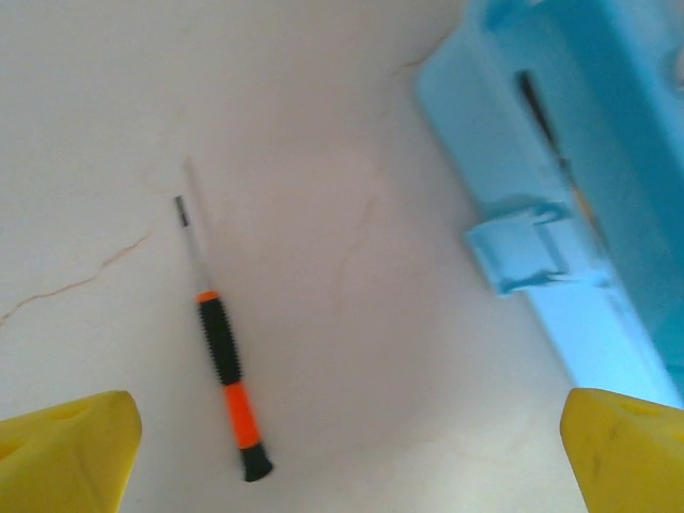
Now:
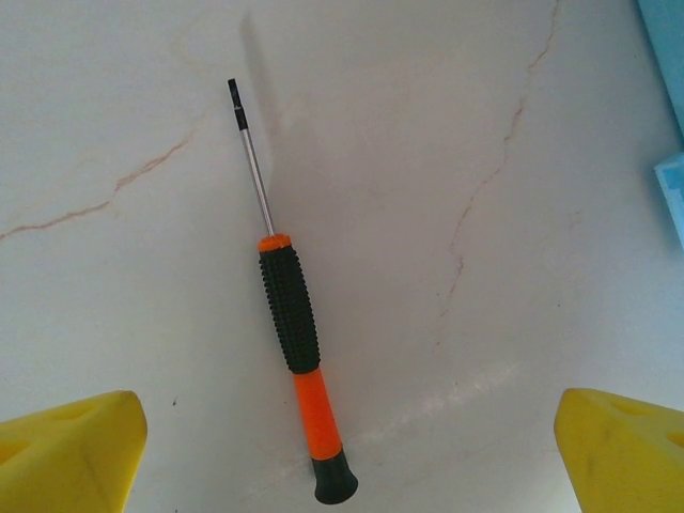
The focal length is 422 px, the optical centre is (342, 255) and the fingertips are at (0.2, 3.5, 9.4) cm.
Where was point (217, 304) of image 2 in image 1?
[170, 341]
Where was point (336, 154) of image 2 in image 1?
[249, 238]
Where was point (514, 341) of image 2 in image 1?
[385, 358]
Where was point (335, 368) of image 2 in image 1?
[254, 382]
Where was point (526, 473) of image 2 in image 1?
[407, 458]
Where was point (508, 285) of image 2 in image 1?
[375, 320]
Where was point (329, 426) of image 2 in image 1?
[250, 423]
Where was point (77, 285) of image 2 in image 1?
[72, 334]
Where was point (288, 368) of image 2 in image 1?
[220, 383]
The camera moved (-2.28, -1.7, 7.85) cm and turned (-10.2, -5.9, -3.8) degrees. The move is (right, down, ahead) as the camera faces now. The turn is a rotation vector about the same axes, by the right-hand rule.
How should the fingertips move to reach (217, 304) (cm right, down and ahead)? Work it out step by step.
In image 1: (170, 341)
Lens distortion: small
Corrected for the turn = (170, 341) rotated by (10.2, 5.9, 3.8) degrees = (219, 254)
Disparity in y = 254 − 304 = -50 px
Pixels from centre = 254 − 255 = -1 px
Depth = (focal length × move down − pixels from centre × move ahead) / disparity = (422 × (-1.7) − (-1) × 7.85) / (-50) = (-717.4 − (-7.85)) / (-50) = -709.55 / (-50) = 14.2 cm
Right of the camera = (x − centre x) × depth / focal length = (217 − 342) × 14.2 / 422 = -4.2 cm
Down from the camera = (y − centre y) × depth / focal length = (304 − 255) × 14.2 / 422 = 1.6 cm
From the fingertips = (right, down, depth) − fingertips = (-4.2, 1.6, 14.2) − (0.2, 3.5, 9.4) = (-4.4, -1.9, 4.8) cm
Would closing now pinch that exact spot? no
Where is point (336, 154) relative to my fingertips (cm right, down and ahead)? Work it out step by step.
In image 1: (249, 238)
Lens distortion: small
Corrected for the turn = (249, 238) rotated by (10.2, 5.9, 3.8) degrees = (296, 158)
Disparity in x = 296 − 336 = -40 px
Pixels from centre = 296 − 342 = -46 px
Depth = (focal length × move right − pixels from centre × move ahead) / disparity = (422 × (-2.28) − (-46) × 7.85) / (-40) = (-962.16 − (-361.1)) / (-40) = -601.06 / (-40) = 15.0 cm
Right of the camera = (x − centre x) × depth / focal length = (336 − 342) × 15.0 / 422 = -0.2 cm
Down from the camera = (y − centre y) × depth / focal length = (154 − 255) × 15.0 / 422 = -3.6 cm
From the fingertips = (right, down, depth) − fingertips = (-0.2, -3.6, 15.0) − (0.2, 3.5, 9.4) = (-0.4, -7.1, 5.6) cm
Would closing now pinch that exact spot? no
